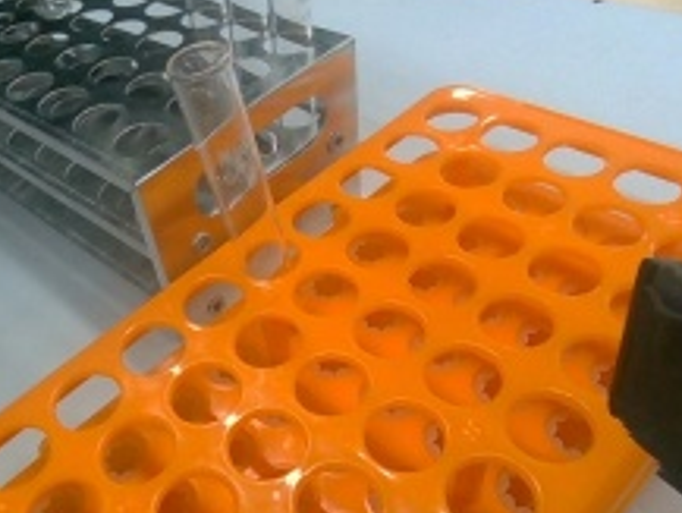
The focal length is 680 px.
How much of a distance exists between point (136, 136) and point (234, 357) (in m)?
0.086

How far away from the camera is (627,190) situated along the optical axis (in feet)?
0.797

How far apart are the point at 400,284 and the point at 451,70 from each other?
0.205 m

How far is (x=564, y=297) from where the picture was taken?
186mm

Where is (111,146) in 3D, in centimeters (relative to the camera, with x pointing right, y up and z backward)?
(-7.4, 3.5, -21.2)

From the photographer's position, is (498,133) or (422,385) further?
(498,133)

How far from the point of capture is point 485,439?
6.18 inches

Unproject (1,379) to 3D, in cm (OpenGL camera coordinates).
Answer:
(-12.7, -4.6, -23.7)

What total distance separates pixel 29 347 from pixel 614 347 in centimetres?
19.9

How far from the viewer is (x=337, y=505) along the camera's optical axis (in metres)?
0.151

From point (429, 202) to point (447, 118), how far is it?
0.059m

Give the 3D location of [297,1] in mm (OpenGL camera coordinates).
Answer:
(-16, 87, -239)

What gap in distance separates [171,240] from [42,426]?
76mm

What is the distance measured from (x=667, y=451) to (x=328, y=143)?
0.641ft

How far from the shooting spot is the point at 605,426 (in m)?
0.158

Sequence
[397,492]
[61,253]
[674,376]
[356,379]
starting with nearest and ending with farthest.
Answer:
[674,376] → [397,492] → [356,379] → [61,253]

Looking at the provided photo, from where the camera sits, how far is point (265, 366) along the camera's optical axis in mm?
184

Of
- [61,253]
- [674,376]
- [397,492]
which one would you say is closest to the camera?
[674,376]

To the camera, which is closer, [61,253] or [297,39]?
[297,39]

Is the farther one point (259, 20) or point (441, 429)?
point (259, 20)

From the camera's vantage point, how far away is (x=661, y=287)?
0.082m

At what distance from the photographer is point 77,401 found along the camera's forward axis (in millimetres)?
203

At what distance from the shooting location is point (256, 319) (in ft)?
0.613
